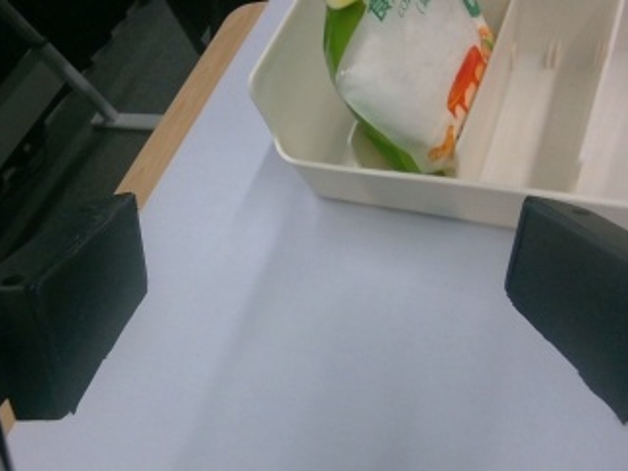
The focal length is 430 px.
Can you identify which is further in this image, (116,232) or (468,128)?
(468,128)

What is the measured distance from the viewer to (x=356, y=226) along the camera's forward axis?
0.910 feet

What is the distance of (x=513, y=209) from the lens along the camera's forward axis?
8.29 inches

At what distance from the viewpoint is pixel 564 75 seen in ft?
0.891

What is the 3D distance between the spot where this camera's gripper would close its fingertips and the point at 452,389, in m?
0.145

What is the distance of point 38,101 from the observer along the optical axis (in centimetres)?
154.9

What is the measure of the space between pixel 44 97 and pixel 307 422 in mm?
1798

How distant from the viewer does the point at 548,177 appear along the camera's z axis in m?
0.242

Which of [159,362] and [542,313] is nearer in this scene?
[542,313]

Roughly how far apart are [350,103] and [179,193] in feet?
0.674

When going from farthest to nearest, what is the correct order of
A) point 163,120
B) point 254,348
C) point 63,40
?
point 63,40 > point 163,120 > point 254,348

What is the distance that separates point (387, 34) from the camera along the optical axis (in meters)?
0.196

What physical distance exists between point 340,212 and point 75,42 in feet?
7.919

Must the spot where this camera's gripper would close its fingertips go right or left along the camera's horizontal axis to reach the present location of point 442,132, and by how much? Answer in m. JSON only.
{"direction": "right", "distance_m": 0.067}

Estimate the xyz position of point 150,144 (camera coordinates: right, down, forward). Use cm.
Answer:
(-17.4, -9.7, 44.5)

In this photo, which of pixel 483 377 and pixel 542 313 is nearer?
pixel 542 313

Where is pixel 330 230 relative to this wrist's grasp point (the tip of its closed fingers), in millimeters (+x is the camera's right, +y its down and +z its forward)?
(10, 1, 175)

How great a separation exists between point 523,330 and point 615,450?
5.8cm

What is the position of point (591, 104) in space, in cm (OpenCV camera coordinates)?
(15.5, -7.3, 24.2)

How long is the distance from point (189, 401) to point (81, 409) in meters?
0.086

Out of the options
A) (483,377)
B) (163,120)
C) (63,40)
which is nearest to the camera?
(483,377)

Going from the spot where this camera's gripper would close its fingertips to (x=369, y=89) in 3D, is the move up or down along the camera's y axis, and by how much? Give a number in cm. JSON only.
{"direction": "up", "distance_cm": 6.3}

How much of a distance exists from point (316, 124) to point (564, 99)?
0.154 metres

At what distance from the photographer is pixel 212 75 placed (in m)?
0.468

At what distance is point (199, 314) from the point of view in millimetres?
285

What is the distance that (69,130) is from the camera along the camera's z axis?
6.386 feet

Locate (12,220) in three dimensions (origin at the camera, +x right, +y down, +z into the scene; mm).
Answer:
(-1268, -62, 1733)
